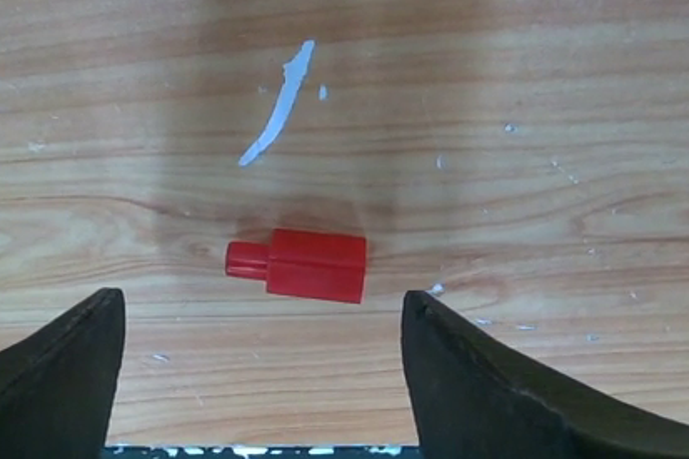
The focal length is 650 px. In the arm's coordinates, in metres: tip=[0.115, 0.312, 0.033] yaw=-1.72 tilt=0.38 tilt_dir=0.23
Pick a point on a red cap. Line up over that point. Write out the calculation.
Red cap: at (302, 264)
Where the gripper would land: (251, 265)
Error right in the image ~ 0.013 m
Error up in the image ~ 0.005 m
Image right, in the arm's axes = (cos(yaw), sin(yaw)) = (cos(-1.72), sin(-1.72)) = (-0.149, -0.989)
Image up, in the arm's axes = (-sin(yaw), cos(yaw)) = (0.989, -0.149)
Move = error right * image right + error up * image up = 0.013 * (-0.149, -0.989) + 0.005 * (0.989, -0.149) = (0.003, -0.014) m
Goal = tip + move = (0.115, 0.312) + (0.003, -0.014) = (0.118, 0.298) m
Distance to move = sqrt(0.003**2 + (-0.014)**2) = 0.014 m
Lined up to begin with (within 0.02 m)? 0.014 < 0.02, so yes
